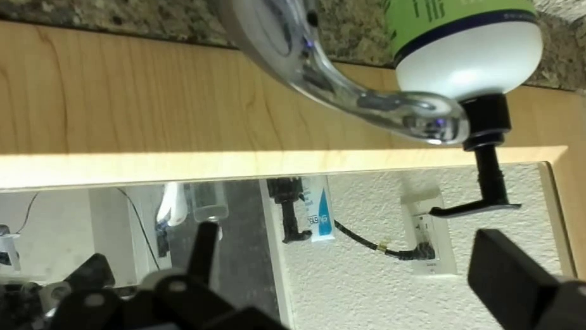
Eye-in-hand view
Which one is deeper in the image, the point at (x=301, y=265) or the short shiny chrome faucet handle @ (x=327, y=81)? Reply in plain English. From the camera's viewpoint, the farther of the short shiny chrome faucet handle @ (x=327, y=81) and the point at (x=301, y=265) is the point at (x=301, y=265).
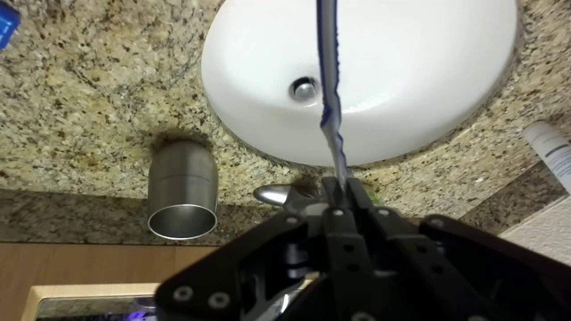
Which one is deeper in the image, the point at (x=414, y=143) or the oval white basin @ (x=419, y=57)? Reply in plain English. From the camera's viewpoint, the farther of the oval white basin @ (x=419, y=57) and the point at (x=414, y=143) is the point at (x=414, y=143).
